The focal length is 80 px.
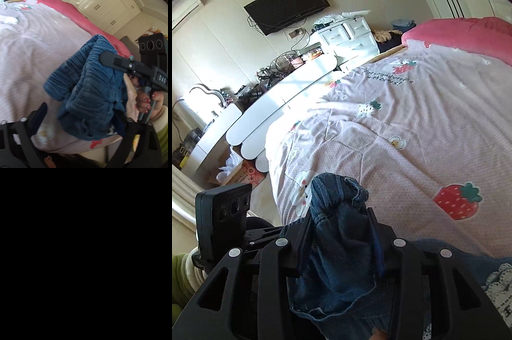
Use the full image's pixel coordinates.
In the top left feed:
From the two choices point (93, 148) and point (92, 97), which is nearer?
point (92, 97)

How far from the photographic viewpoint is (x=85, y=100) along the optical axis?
0.08 m

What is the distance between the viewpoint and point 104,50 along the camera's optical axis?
8.5 centimetres

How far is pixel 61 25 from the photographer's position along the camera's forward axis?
33.1 centimetres

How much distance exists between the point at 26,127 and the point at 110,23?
3167 mm

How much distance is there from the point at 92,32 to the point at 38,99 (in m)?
0.72

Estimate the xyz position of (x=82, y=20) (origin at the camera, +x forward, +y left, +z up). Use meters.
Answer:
(0.533, -0.005, 0.547)

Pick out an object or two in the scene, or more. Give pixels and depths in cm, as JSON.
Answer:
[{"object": "blue denim pants", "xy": [89, 88], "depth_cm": 8.1}, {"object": "pink bedspread", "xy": [11, 51], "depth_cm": 10.0}, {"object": "red quilt", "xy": [76, 19], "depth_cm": 50.9}]

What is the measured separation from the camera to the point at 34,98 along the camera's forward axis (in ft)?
0.36

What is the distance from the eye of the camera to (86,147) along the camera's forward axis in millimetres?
132

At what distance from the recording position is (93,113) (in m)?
0.08

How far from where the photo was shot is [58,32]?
0.880 ft

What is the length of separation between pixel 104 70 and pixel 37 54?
0.505 feet

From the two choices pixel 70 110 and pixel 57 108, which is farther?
pixel 57 108

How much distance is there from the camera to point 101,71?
82 mm

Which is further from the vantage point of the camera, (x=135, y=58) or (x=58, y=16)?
(x=135, y=58)

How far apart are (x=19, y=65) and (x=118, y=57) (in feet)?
0.52

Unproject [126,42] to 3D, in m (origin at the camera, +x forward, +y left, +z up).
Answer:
(1.726, -1.191, 1.112)
